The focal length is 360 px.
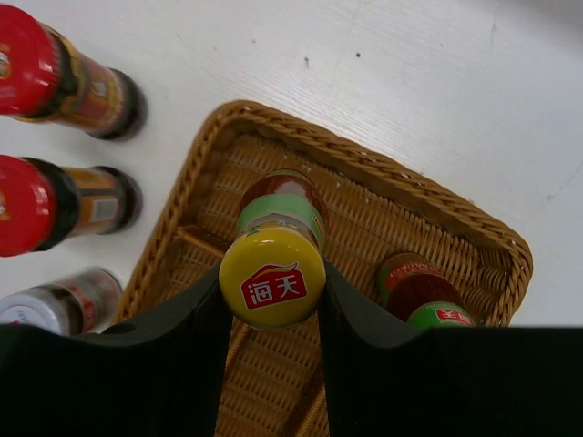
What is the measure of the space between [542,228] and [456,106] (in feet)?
0.471

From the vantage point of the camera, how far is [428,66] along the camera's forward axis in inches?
12.97

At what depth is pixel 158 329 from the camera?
0.075 meters

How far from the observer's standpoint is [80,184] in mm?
265

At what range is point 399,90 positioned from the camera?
0.333 m

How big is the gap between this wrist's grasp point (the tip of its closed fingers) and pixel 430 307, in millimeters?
113

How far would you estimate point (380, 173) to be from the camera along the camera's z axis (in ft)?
0.933

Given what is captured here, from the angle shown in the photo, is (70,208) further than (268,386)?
No

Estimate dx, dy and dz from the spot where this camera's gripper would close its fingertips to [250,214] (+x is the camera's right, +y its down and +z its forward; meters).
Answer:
(-0.011, -0.021, 0.003)

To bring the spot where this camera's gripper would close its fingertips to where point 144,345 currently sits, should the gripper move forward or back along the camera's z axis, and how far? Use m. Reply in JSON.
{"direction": "back", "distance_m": 0.092}

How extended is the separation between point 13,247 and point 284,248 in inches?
8.25

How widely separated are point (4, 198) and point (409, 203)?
299 millimetres

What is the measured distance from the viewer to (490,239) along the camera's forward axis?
28.7 centimetres

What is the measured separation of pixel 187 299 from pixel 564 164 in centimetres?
37.7

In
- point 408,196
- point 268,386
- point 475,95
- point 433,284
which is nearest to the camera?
point 433,284

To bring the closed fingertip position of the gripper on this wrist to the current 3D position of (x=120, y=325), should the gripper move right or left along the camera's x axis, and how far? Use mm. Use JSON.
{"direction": "left", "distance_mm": 30}

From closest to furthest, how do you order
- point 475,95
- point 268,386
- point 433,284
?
point 433,284
point 475,95
point 268,386

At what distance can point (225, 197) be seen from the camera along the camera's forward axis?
1.121 feet

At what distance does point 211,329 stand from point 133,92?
0.293 m

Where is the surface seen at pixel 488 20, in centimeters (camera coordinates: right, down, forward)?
(18.0, -18.7, 32.3)

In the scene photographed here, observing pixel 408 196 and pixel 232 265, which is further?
pixel 408 196

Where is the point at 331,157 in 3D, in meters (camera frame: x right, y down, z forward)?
(0.032, -0.055, 0.292)

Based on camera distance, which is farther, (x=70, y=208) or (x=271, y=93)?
(x=271, y=93)

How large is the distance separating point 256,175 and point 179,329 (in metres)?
0.271

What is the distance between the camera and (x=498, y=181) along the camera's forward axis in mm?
336

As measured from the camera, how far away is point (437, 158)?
13.26 inches

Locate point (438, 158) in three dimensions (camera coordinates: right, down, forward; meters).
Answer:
(0.139, -0.062, 0.337)
